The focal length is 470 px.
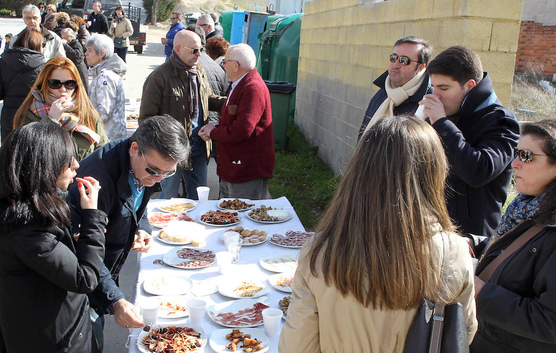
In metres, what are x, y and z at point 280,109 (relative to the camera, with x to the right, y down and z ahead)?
(0.05, -1.14, 8.02)

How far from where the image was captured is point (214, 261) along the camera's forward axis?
286cm

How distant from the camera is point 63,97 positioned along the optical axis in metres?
3.58

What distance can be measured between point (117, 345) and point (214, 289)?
4.65 feet

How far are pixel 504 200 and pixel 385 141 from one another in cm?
182

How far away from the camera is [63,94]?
362cm

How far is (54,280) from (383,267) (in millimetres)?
1296

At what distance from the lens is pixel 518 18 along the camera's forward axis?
3.87m

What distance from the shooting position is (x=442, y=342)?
4.51 ft

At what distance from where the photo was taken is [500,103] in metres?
2.79

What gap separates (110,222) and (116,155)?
365mm

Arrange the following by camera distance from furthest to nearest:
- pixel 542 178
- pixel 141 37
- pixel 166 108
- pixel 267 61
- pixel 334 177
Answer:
pixel 141 37 → pixel 267 61 → pixel 334 177 → pixel 166 108 → pixel 542 178

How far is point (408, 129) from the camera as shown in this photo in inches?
56.1

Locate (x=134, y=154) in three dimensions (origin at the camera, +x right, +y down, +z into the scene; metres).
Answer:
(-0.78, -0.12, 2.55)

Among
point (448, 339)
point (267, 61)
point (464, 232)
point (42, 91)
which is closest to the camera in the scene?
point (448, 339)

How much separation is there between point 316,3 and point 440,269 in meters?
7.42

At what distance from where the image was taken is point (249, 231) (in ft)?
10.6

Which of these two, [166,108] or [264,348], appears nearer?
[264,348]

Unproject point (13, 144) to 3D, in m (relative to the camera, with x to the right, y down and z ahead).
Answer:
(-1.06, -0.13, 1.88)

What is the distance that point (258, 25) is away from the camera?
13156 millimetres

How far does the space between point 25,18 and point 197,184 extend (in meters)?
4.90

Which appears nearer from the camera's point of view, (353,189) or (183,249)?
(353,189)

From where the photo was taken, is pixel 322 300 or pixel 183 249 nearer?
pixel 322 300
